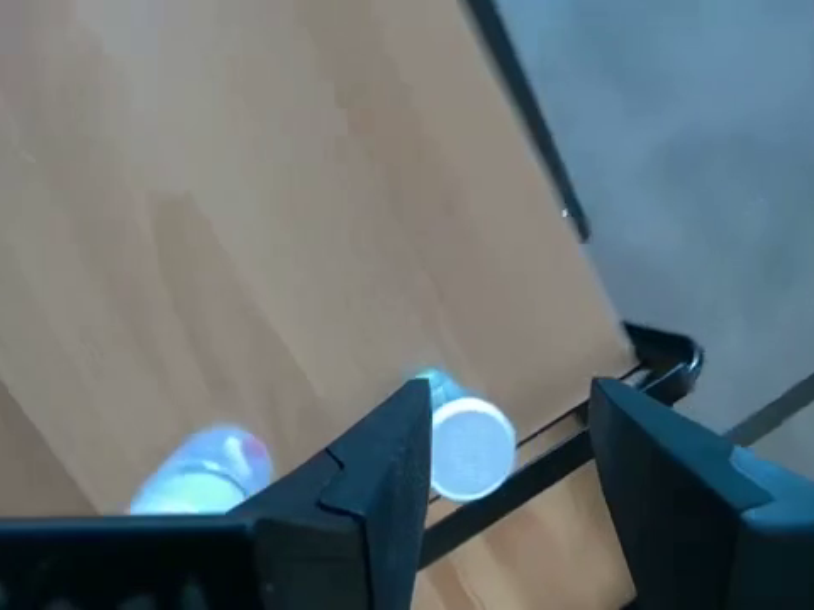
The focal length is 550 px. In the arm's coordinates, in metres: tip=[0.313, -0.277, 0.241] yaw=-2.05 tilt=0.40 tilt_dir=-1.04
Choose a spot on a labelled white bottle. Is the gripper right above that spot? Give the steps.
Labelled white bottle: pixel (212, 473)
Spot straight below the gripper: (435, 351)
Gap right in the picture ≈ -0.071 m
Gap up in the picture ≈ -0.029 m
Picture right, in the arm's axes = (cos(yaw), sin(yaw)) = (cos(-2.05), sin(-2.05)) = (-0.461, -0.887)
Picture up, in the arm's axes = (-sin(yaw), cos(yaw)) = (0.887, -0.461)
Move = gap right × picture right + gap up × picture up = -0.071 × (-0.461, -0.887) + (-0.029) × (0.887, -0.461) = (0.007, 0.076) m
Goal = tip + move = (0.313, -0.277) + (0.007, 0.076) = (0.320, -0.201) m
Length of the move = √(0.007² + 0.076²) = 0.076 m
Lined up (within 0.02 m)? 0.076 ≥ 0.02, so no
